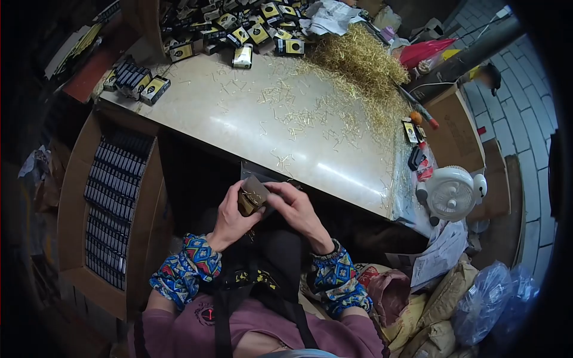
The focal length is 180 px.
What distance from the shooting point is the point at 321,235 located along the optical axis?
334 millimetres

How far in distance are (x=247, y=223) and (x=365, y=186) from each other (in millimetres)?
332

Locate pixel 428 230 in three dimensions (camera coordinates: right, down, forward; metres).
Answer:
(0.578, 0.216, 0.532)

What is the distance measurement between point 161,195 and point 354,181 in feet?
1.951

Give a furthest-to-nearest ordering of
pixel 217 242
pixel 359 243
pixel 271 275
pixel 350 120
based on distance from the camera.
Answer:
pixel 359 243 > pixel 350 120 > pixel 271 275 > pixel 217 242

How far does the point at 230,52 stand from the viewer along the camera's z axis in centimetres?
43.8

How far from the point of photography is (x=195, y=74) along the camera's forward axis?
15.90 inches

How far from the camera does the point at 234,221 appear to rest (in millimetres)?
343

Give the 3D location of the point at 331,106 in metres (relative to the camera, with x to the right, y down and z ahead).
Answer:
(0.144, -0.204, 0.502)

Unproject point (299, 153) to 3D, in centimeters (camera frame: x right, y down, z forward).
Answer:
(4.1, -5.2, 43.8)

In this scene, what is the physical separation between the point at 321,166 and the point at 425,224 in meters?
0.498

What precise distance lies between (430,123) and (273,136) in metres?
0.455

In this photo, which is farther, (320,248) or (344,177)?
(344,177)

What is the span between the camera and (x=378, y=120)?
55.0 centimetres

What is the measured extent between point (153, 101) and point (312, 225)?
474mm

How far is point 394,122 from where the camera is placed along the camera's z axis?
58.0 cm

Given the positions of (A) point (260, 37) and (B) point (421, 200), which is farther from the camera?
(B) point (421, 200)

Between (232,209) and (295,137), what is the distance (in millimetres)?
229

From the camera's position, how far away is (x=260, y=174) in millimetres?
424

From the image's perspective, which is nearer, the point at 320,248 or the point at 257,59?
the point at 320,248

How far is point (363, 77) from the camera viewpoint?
0.523 meters

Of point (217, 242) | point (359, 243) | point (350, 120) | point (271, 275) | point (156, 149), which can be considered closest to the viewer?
point (217, 242)

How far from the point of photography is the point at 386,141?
1.785 feet
